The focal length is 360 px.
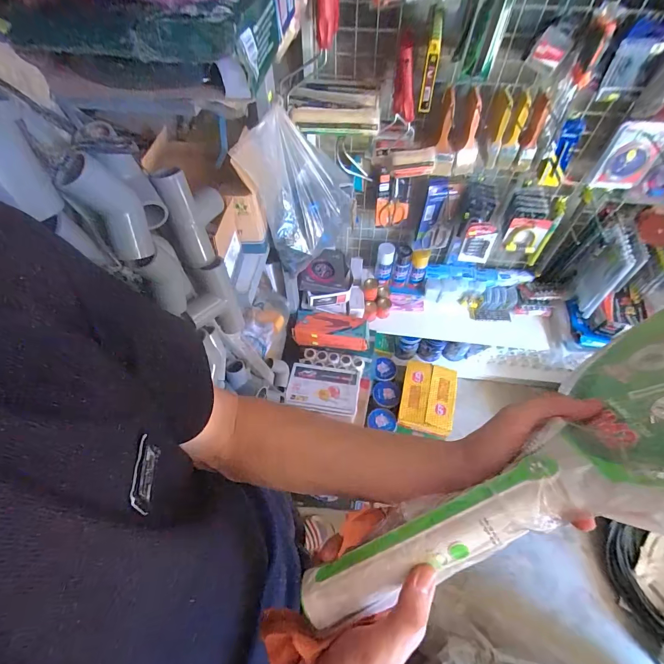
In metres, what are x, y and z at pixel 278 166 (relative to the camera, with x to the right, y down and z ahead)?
(-0.126, -0.391, 0.844)

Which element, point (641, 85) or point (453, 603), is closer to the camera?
point (641, 85)

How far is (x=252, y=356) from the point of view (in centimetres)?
86.3

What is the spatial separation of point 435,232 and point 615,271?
0.58 meters

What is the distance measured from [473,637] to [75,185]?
139.2cm

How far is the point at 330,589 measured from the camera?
10.87 inches

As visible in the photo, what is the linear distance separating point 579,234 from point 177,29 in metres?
1.34

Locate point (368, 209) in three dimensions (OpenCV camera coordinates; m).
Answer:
(0.131, -0.445, 1.297)

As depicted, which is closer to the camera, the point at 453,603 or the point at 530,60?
the point at 530,60

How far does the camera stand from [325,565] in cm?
29.1

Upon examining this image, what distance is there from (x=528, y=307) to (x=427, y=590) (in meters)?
1.41

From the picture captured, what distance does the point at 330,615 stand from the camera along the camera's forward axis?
27.3cm

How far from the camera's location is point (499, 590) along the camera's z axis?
1.27 metres

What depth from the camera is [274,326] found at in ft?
3.95

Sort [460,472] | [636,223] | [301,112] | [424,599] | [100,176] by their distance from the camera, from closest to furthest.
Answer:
[424,599] → [100,176] → [460,472] → [301,112] → [636,223]

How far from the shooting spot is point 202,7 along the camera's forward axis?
0.39m

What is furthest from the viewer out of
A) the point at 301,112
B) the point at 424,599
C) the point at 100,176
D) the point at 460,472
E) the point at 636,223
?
the point at 636,223

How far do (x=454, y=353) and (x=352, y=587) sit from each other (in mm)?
1487

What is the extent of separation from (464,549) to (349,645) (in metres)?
0.10

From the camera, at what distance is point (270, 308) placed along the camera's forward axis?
1263 mm

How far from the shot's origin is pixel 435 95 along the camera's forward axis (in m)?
1.02

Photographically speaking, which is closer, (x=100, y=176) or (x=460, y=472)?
(x=100, y=176)

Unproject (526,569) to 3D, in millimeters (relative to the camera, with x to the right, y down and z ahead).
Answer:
(703, 856, 1292)
